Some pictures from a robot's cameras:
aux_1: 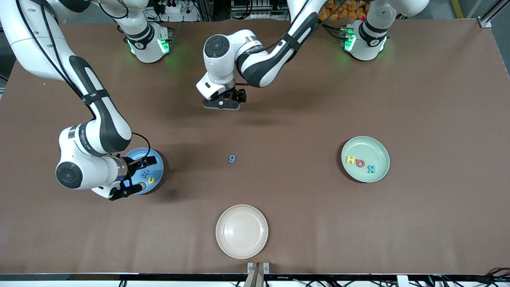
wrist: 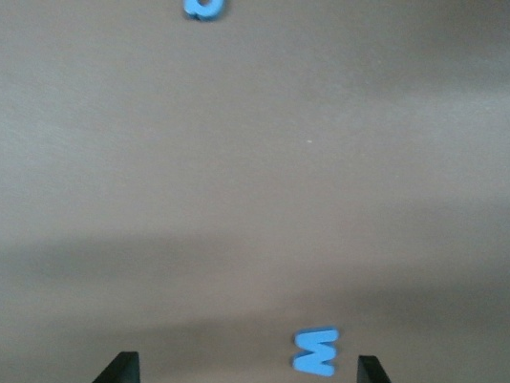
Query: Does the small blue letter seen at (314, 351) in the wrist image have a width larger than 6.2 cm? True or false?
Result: False
